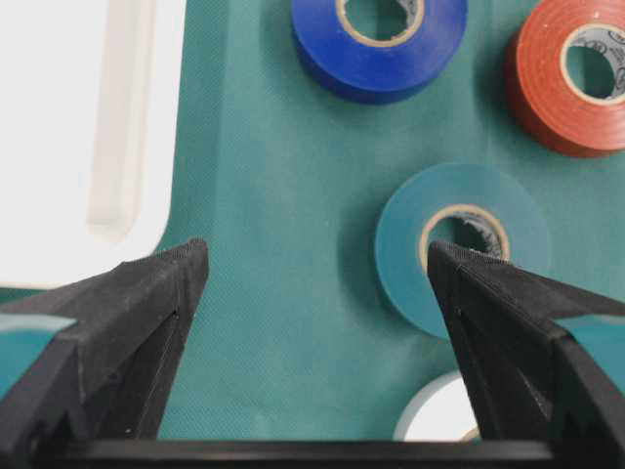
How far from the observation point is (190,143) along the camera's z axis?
0.876 ft

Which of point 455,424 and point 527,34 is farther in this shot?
point 527,34

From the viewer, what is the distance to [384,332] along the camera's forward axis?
0.861 feet

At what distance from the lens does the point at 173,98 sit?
0.226 meters

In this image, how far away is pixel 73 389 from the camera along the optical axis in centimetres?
8.9

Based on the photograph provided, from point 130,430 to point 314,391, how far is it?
144 millimetres

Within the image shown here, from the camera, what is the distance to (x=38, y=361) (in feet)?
0.293

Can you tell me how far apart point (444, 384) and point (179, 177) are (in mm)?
139

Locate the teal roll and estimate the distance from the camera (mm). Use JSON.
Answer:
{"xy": [508, 215], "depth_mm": 254}

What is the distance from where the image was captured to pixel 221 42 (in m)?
0.274

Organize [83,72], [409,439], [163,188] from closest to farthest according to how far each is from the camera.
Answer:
[163,188] < [409,439] < [83,72]

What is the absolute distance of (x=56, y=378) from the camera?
0.086 meters

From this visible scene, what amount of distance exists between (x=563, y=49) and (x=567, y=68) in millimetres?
21

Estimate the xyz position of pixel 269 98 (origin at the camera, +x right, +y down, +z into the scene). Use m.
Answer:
(-0.014, -0.058, 0.272)

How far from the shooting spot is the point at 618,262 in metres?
0.272

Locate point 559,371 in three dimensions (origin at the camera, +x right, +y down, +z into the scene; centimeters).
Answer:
(3.9, 2.1, 9.3)

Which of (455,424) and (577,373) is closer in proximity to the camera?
(577,373)

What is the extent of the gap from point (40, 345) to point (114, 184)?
7.06 inches
